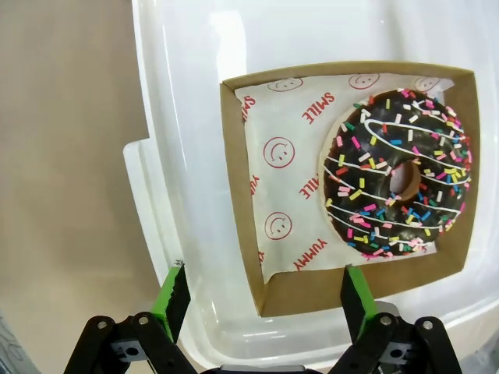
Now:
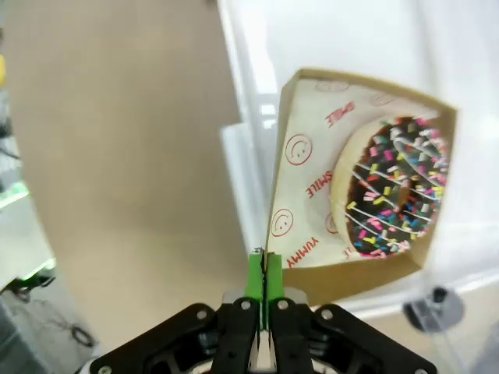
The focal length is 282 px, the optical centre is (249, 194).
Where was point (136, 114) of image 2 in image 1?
[43, 130]
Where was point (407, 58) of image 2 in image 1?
[366, 49]
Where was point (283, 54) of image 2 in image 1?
[200, 48]
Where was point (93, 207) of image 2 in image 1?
[14, 234]
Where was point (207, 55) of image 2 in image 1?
[114, 57]
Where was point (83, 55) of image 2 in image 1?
out of view
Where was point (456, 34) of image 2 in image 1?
[430, 20]
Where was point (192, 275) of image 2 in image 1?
[118, 313]
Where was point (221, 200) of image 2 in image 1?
[136, 232]
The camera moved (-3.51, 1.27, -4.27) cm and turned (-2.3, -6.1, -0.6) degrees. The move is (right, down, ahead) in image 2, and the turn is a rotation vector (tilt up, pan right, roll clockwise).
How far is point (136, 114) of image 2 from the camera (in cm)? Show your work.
Same point in image 1: (43, 130)
Lens distortion: too large to triangulate
Depth by eye ≈ 21.5 cm
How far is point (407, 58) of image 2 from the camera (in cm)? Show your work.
Same point in image 1: (366, 49)
Lens distortion: too large to triangulate
Depth by eye ≈ 17.0 cm
